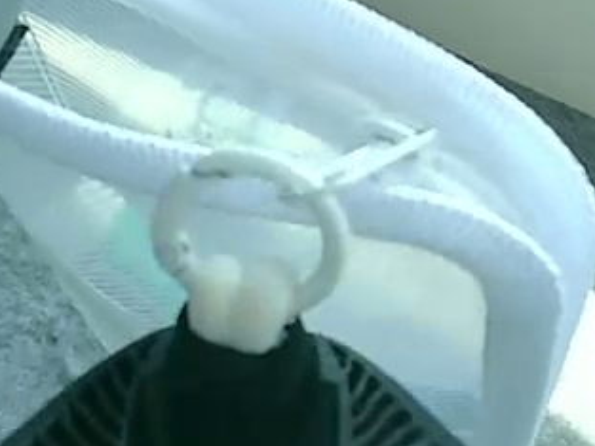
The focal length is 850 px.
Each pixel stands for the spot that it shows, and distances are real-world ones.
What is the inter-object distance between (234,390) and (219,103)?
0.053m

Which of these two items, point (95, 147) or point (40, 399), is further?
point (40, 399)

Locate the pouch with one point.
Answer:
(487, 215)

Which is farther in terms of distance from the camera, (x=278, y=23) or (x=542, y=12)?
(x=542, y=12)

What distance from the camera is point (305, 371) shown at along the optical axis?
0.117 m

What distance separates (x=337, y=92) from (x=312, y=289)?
3.2 cm

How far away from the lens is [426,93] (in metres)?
0.117

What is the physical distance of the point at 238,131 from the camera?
14.4 cm

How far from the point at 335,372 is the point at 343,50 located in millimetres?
45

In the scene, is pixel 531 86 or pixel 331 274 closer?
pixel 331 274

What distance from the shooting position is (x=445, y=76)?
0.114m

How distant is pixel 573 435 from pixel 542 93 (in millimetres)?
240

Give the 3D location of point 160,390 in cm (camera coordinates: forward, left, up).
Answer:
(11.4, 1.8, -2.2)

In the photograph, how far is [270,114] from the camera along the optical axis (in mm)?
138

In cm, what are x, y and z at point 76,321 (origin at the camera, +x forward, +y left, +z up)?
(34.4, 8.9, -4.0)

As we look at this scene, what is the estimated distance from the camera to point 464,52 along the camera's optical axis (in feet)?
1.717

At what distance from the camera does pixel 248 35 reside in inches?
5.12

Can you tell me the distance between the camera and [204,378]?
11.3 cm
